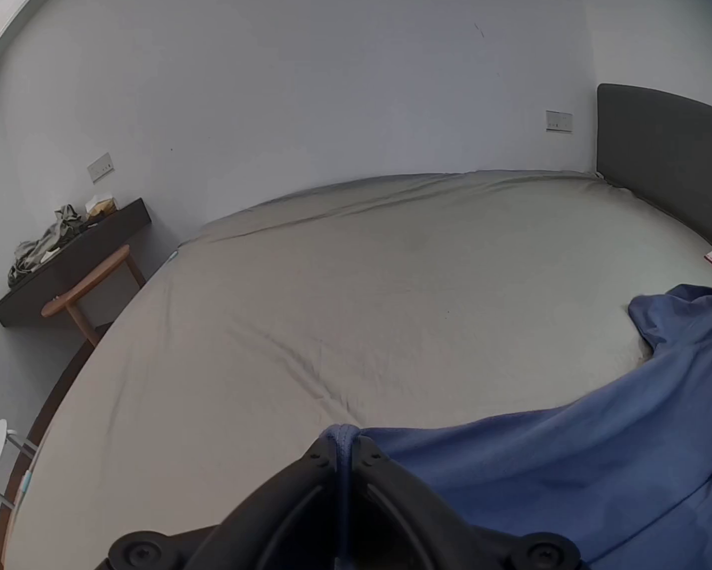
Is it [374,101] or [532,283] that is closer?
[532,283]

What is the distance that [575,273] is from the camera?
1.463 feet

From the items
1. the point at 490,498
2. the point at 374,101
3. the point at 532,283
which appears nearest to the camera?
the point at 490,498

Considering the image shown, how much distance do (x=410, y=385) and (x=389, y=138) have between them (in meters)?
1.05

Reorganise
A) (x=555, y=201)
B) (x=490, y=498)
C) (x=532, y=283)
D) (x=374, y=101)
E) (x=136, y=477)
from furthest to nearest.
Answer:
(x=374, y=101)
(x=555, y=201)
(x=532, y=283)
(x=136, y=477)
(x=490, y=498)

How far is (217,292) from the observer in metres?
0.61

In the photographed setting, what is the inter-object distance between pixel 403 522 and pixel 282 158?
1235mm

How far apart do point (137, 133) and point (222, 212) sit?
59.0 cm

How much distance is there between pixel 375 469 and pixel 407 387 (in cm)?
25.8

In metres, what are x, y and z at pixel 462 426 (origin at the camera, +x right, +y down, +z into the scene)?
(0.110, 0.140, 0.251)

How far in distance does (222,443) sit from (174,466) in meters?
0.08

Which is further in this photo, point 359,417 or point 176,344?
point 176,344

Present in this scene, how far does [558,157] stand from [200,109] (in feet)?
5.37

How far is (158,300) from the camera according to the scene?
25.15 inches

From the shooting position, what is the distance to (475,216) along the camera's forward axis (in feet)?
2.34

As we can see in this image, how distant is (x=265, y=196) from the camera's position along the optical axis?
117.2 centimetres

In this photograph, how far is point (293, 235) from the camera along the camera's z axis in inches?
31.31

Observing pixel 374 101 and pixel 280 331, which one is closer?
pixel 280 331

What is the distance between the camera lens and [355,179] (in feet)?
3.82

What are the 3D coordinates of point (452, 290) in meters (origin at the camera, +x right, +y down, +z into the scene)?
(0.163, 0.007, 0.462)

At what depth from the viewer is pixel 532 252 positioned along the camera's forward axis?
1.725ft

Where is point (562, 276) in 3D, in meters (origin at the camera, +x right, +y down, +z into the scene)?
(0.386, -0.026, 0.446)

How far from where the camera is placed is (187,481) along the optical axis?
240 mm
